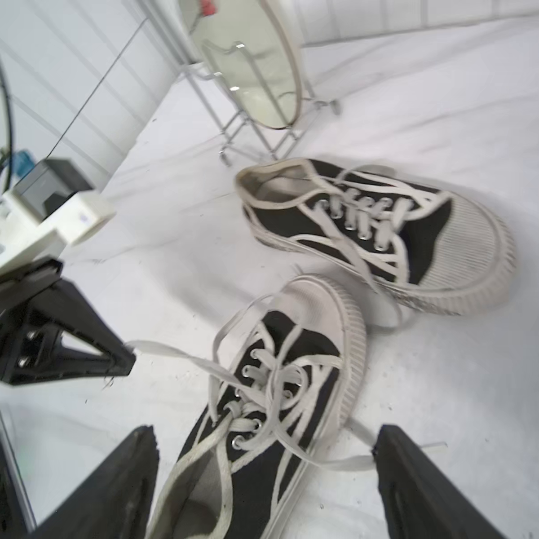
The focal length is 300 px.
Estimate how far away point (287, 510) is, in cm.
20.9
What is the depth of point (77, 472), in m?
0.349
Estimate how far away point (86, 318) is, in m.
0.203
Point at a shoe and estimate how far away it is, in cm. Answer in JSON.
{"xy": [427, 245], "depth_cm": 22.6}
